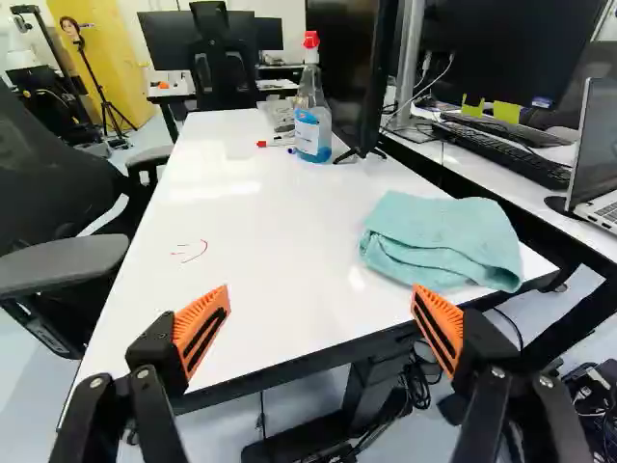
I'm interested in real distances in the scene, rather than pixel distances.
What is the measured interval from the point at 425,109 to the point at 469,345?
1.26m

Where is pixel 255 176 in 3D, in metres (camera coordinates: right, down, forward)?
(-0.146, -0.155, 0.552)

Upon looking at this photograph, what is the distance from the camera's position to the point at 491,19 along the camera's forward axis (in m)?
0.54

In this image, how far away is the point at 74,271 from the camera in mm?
294

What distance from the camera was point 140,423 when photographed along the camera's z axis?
86 millimetres

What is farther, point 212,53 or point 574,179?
point 212,53

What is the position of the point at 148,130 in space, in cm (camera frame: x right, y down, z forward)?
(-270.8, -177.4, 368.3)

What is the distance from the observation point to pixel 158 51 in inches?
59.38

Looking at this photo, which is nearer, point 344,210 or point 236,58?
point 344,210

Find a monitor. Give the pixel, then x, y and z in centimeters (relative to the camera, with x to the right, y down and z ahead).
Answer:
(349, 68), at (7.2, -38.3, 50.8)

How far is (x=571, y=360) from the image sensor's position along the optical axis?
95.5 centimetres

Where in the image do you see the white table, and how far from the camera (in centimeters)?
[281, 275], 31.0 centimeters

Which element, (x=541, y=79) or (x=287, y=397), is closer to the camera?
(x=541, y=79)

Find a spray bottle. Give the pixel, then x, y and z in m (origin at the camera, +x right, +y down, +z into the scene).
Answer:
(313,130), at (-0.008, -0.271, 0.568)

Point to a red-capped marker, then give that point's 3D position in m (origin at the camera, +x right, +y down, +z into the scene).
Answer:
(275, 144), at (-0.130, -0.301, 0.720)

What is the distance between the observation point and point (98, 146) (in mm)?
2911

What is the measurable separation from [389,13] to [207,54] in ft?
4.26

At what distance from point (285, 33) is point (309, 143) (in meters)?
5.77

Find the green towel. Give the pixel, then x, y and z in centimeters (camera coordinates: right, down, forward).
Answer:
(443, 236), at (18.2, -0.6, 33.0)

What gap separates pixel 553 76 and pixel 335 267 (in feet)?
2.08

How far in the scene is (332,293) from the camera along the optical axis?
0.29 meters

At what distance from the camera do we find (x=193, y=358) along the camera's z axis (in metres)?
0.13

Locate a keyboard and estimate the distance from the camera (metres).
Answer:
[506,150], 0.592 metres
